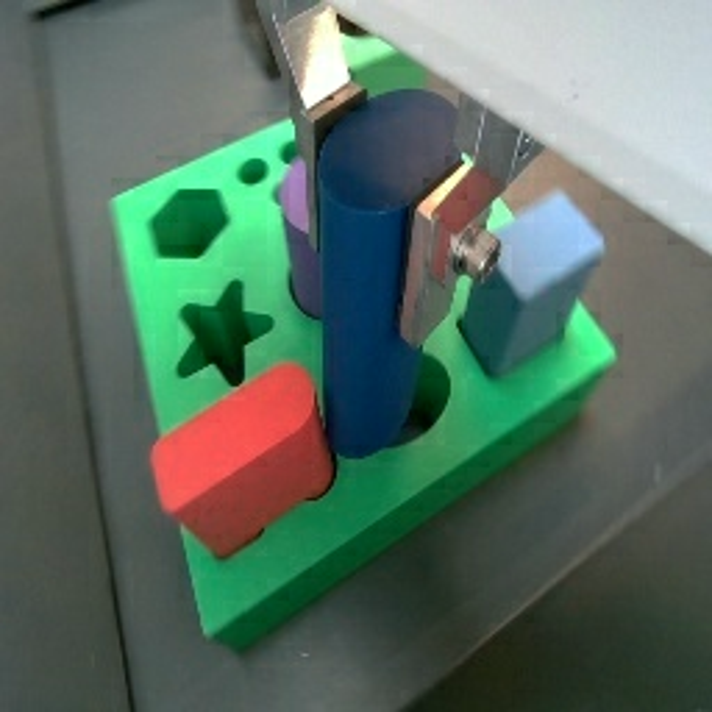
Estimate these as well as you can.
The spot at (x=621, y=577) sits 0.232 metres from the camera.
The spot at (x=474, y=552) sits 0.241 metres from the camera.
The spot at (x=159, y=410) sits 0.228 metres from the camera.
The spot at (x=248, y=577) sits 0.194 metres from the camera.
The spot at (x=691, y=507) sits 0.246 metres from the camera.
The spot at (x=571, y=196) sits 0.354 metres from the camera.
